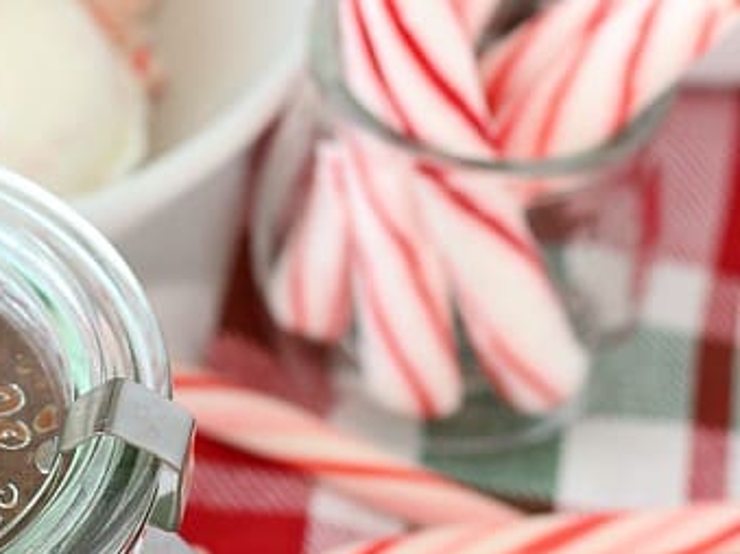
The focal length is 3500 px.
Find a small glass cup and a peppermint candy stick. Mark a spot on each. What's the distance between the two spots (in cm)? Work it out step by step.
Small glass cup: pixel (551, 203), depth: about 58.4 cm
Peppermint candy stick: pixel (466, 197), depth: about 57.6 cm
Offset across the image: about 1.5 cm
Depth offset = 58.4 - 57.6 = 0.8 cm
Total distance = sqrt(offset across the image^2 + depth offset^2) = sqrt(1.5^2 + 0.8^2) = 1.7 cm
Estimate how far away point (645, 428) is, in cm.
60.5
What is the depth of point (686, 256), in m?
0.635
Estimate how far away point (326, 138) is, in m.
0.590
